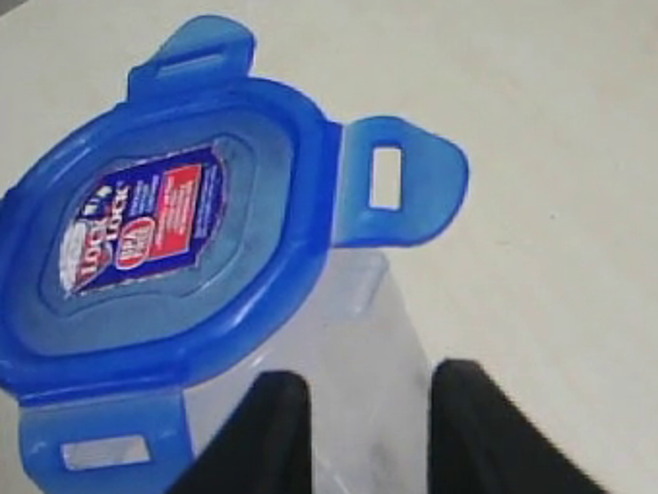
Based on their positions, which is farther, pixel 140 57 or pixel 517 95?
pixel 140 57

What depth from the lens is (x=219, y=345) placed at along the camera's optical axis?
0.160m

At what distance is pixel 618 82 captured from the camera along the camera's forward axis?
436 millimetres

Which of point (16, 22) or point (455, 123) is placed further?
point (16, 22)

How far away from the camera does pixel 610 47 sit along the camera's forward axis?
1.491 feet

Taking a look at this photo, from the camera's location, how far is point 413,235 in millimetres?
164

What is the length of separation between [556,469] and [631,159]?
13.26 inches

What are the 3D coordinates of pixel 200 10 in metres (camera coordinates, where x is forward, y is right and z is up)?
(0.631, -0.086, 0.157)

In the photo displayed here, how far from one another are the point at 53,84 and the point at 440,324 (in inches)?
14.58

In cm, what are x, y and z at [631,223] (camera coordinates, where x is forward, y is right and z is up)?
(38.1, 12.1, 0.9)

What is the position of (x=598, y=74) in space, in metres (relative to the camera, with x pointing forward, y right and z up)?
(0.445, 0.126, 0.081)

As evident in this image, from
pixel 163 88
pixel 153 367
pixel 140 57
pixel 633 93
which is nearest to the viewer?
pixel 153 367

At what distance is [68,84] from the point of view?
63.2 cm

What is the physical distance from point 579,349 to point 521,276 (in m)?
0.044

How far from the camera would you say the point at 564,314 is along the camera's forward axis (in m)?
0.365

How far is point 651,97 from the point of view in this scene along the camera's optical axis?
42.2 cm

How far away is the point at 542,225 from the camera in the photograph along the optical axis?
0.397 metres

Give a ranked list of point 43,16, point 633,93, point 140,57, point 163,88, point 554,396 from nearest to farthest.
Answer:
point 163,88 → point 554,396 → point 633,93 → point 140,57 → point 43,16

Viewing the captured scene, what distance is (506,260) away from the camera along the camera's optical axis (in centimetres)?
39.2

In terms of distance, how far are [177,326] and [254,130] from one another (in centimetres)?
4.6

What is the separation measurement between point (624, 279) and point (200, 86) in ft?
0.712

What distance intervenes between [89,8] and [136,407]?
0.586m

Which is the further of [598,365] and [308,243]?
[598,365]
